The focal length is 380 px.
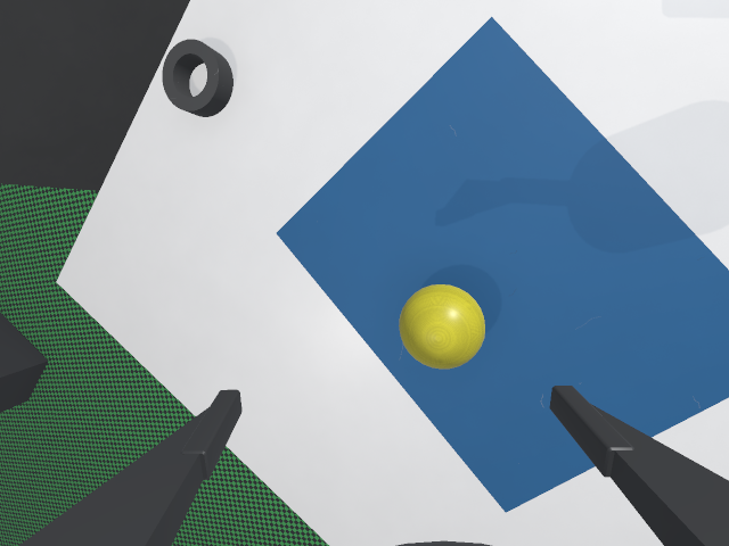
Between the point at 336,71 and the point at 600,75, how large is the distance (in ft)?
0.57

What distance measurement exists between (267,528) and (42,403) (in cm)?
105.4

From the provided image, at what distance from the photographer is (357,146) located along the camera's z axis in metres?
0.29

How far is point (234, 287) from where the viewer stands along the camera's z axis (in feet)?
1.08

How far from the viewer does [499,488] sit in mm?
296

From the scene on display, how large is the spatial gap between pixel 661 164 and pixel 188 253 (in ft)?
1.18

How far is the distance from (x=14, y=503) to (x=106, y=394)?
847 millimetres

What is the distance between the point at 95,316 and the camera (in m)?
0.38

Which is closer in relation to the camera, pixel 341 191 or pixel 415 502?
pixel 341 191

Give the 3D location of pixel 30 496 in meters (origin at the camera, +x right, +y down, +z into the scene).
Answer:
(-1.459, 0.972, 1.603)

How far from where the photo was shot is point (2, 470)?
1626 mm

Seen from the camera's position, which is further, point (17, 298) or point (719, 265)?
point (17, 298)

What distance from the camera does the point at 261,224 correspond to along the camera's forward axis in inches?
12.42

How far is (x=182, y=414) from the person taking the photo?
1.32 metres

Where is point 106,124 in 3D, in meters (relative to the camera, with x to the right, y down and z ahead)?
(-0.371, -0.213, 0.531)

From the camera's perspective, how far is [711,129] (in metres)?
0.23

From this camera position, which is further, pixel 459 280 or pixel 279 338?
pixel 279 338
